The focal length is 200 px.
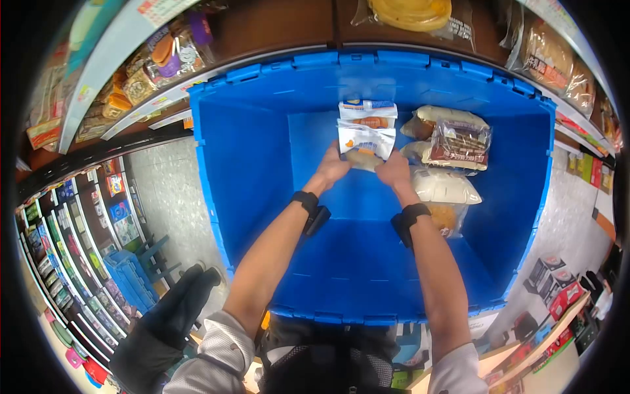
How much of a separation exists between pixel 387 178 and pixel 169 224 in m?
1.994

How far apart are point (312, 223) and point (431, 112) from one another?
1.128 ft

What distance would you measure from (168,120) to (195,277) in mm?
1541

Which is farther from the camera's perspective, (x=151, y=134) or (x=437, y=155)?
(x=151, y=134)

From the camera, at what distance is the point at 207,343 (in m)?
0.170

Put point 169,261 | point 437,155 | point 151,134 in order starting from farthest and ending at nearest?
point 169,261
point 151,134
point 437,155

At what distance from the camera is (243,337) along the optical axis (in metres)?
0.192

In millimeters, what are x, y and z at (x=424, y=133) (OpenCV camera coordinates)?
(236, -152, 407)

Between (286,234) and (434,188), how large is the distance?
13.15 inches

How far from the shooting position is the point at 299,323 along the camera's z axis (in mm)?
427

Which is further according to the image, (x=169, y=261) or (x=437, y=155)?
(x=169, y=261)

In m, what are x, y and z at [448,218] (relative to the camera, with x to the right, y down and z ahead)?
(0.327, 0.049, 0.448)

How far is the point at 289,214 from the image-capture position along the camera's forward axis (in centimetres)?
33.0

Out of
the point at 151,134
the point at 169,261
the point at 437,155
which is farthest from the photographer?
the point at 169,261

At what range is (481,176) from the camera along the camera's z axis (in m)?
0.373

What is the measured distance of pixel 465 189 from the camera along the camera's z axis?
1.276 ft

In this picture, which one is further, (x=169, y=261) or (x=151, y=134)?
(x=169, y=261)

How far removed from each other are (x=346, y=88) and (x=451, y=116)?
0.784 feet

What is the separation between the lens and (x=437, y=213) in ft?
1.498

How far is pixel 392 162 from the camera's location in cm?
40.4

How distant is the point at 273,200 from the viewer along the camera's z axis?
0.518 meters

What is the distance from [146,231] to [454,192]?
8.613 ft

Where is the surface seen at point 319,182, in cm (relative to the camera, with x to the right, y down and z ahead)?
(-0.7, -3.2, 38.4)
